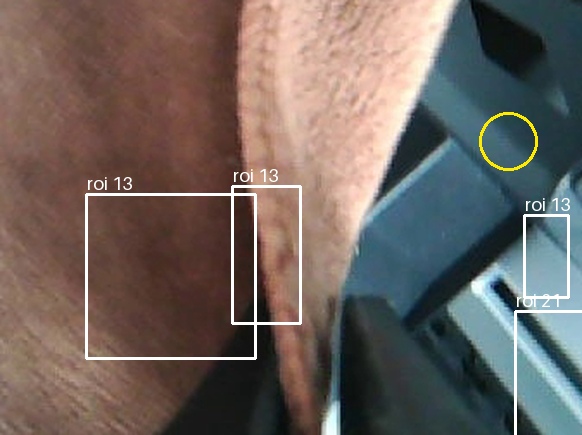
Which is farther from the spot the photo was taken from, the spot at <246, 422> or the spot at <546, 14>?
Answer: the spot at <546, 14>
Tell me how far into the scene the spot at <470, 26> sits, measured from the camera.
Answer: around 27.9 cm
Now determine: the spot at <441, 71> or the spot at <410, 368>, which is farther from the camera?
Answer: the spot at <441, 71>
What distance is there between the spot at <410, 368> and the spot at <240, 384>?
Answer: around 1.9 cm
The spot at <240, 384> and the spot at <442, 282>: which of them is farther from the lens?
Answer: the spot at <442, 282>
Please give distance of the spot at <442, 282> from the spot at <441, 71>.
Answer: around 10.1 cm
